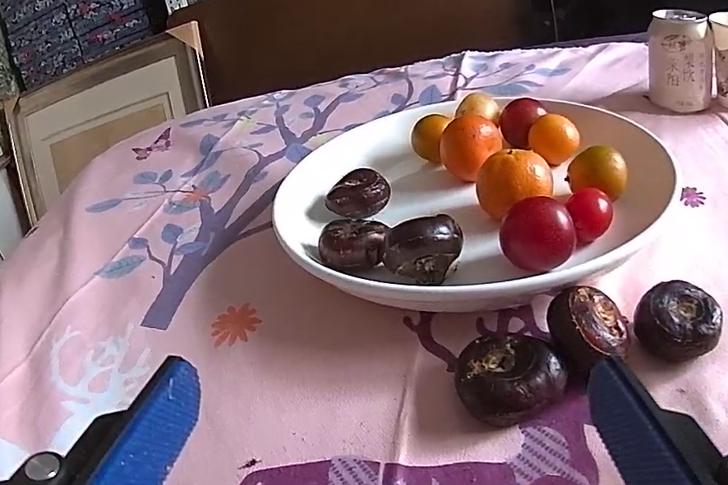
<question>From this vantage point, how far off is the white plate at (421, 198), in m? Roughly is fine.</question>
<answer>0.35 meters.</answer>
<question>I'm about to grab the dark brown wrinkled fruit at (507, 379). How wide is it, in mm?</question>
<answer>42 millimeters.</answer>
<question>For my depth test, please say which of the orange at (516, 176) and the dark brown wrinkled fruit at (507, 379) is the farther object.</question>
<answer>The orange.</answer>
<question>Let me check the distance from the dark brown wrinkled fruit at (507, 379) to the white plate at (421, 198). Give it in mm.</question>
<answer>178 millimeters.</answer>
